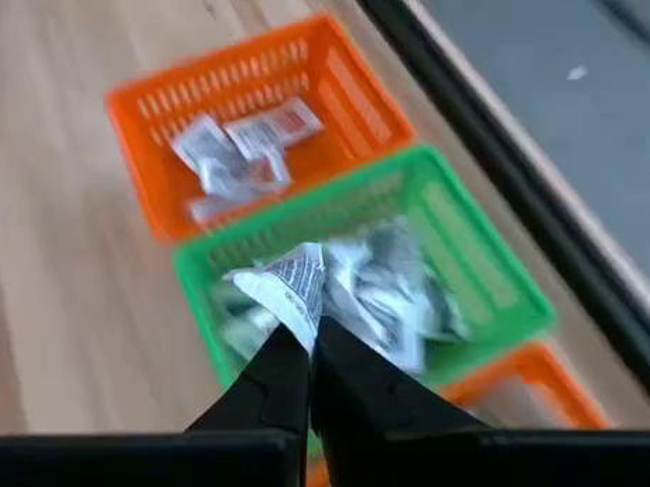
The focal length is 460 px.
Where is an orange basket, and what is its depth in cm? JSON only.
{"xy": [300, 61], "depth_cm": 30.8}
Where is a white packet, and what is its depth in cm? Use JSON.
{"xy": [281, 126], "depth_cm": 31.7}
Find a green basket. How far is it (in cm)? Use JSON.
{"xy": [407, 184], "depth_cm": 26.3}
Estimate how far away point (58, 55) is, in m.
0.364
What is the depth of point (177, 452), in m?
0.034
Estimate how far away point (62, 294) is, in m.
0.284
